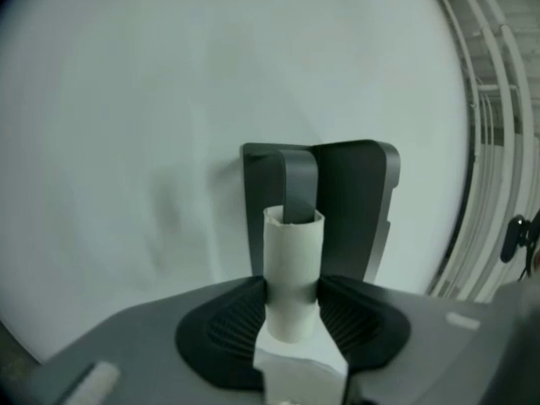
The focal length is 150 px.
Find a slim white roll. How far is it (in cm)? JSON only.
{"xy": [291, 247], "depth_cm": 7.8}
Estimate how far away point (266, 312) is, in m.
0.094
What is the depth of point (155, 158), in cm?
9.8
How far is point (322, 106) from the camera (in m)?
0.135
